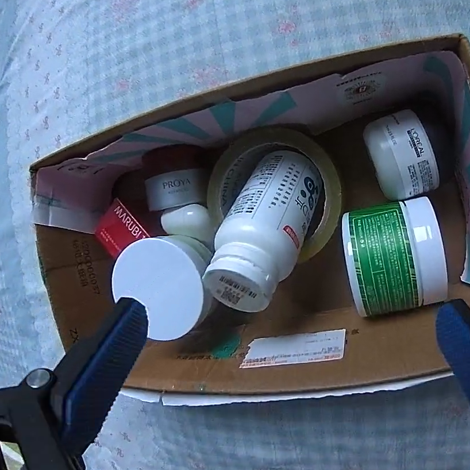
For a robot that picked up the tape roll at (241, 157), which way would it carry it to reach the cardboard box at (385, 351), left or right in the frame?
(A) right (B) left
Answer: A
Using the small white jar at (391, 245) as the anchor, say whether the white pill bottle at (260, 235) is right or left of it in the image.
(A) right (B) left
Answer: B
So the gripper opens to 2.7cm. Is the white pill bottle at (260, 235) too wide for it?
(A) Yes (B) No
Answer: A
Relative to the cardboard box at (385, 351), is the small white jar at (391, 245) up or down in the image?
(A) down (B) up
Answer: B
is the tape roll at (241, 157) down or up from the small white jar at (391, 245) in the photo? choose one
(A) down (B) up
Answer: B
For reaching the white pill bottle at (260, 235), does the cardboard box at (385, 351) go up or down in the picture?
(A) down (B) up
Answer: B
